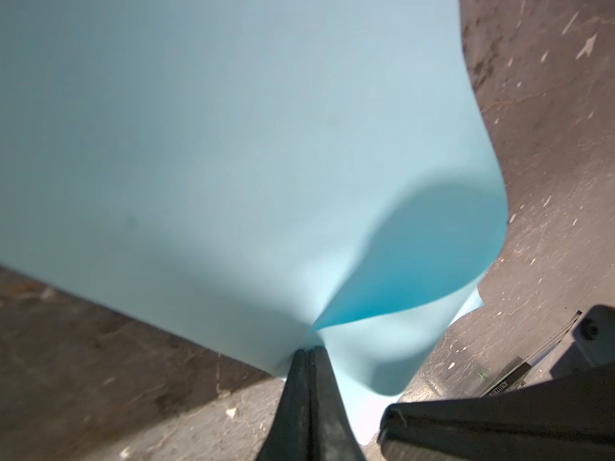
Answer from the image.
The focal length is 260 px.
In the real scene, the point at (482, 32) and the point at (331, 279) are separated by 7.9 cm, point to point.
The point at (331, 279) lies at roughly 8.4 cm from the camera.
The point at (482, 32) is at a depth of 6.8 cm.
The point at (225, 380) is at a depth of 8.3 cm.
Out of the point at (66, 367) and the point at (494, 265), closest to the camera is the point at (66, 367).
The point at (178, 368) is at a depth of 7.2 cm.
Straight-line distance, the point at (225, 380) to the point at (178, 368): 1.7 cm.
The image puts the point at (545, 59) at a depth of 8.7 cm.
